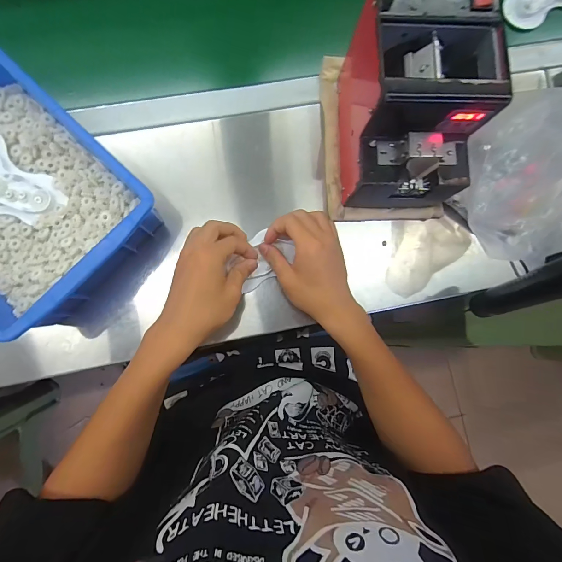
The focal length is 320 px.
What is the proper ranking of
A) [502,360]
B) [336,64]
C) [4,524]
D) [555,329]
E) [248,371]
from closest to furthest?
1. [4,524]
2. [336,64]
3. [248,371]
4. [555,329]
5. [502,360]

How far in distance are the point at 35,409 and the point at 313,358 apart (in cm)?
93.8

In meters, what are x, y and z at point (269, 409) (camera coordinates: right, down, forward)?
(-0.015, 0.148, 0.377)

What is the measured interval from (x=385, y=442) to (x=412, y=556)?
17.0 cm

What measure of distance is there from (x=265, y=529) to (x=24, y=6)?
0.720 metres

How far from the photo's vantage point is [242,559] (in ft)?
0.710

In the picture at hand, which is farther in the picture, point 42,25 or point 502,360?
point 502,360

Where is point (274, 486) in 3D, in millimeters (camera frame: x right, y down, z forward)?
(-7, 181, 292)

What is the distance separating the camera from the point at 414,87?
0.952ft

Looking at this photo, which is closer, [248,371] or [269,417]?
[269,417]

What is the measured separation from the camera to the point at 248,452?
12.22 inches

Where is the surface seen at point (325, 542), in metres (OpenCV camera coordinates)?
(0.031, 0.184, 0.235)

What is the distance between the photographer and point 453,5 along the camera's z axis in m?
0.302

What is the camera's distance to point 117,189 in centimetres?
36.7

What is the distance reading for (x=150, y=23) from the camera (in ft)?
1.709

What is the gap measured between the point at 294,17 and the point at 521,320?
3.040 feet

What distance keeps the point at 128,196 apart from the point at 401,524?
40.6 centimetres

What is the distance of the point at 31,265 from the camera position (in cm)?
35.8

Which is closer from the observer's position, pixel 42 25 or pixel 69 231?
pixel 69 231

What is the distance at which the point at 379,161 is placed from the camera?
353 mm

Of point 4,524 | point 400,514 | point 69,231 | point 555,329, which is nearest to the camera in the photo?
point 400,514

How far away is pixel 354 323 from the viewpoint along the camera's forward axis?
38.3 centimetres

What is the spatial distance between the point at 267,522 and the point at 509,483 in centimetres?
27.1
